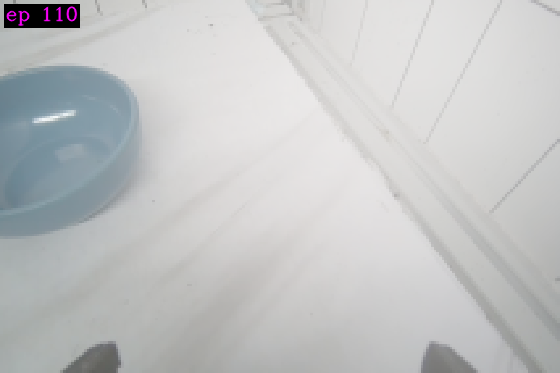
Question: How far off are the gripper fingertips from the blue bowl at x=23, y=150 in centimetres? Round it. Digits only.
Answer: 22

